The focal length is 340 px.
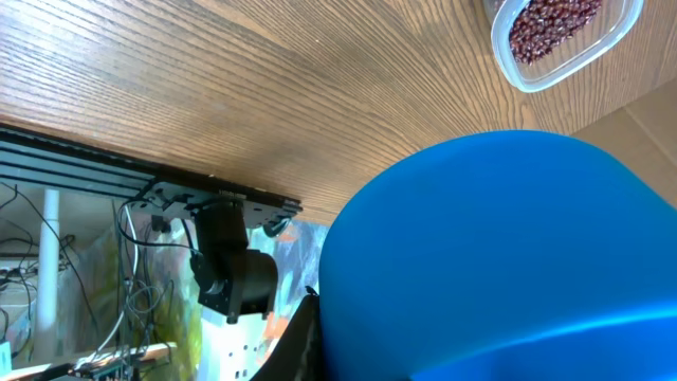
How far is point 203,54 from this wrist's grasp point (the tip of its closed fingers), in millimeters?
273

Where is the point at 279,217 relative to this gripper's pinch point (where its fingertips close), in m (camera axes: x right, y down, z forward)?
(-0.097, 0.009, 0.468)

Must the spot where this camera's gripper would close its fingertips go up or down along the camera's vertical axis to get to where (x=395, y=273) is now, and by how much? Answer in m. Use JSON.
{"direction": "up", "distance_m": 0.018}

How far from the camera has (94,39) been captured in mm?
252

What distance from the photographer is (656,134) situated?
0.628 m

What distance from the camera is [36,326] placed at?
136.0 cm

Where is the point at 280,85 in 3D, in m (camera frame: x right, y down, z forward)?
(-0.060, -0.108, 0.349)

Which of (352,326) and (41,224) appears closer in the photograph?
(352,326)

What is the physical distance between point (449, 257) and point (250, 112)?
0.338m

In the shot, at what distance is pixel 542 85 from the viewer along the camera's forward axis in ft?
1.201

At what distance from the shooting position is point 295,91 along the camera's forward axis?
0.362m

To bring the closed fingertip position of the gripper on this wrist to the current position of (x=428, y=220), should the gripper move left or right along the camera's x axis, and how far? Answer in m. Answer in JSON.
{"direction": "right", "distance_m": 0.020}

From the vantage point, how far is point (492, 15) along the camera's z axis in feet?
1.036

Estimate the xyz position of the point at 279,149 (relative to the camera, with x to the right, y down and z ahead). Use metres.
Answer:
(-0.077, -0.054, 0.444)

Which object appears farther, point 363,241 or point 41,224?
point 41,224

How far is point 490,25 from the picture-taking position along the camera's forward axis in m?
0.367

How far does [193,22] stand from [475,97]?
0.371 meters

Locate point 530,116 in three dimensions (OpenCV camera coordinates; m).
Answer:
(0.323, -0.126, 0.580)

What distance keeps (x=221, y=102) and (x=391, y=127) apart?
0.770ft

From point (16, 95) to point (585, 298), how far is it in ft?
1.244

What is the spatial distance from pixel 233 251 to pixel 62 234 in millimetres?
1809

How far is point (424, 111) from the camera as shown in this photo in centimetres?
47.2

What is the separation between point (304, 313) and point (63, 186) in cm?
38.2

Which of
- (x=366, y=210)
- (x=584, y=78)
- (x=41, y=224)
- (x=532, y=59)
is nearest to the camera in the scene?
(x=366, y=210)

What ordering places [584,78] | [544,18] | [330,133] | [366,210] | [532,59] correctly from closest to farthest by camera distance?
[366,210] < [544,18] < [532,59] < [330,133] < [584,78]

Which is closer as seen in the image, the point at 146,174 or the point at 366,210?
the point at 366,210

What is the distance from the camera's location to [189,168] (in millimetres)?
420
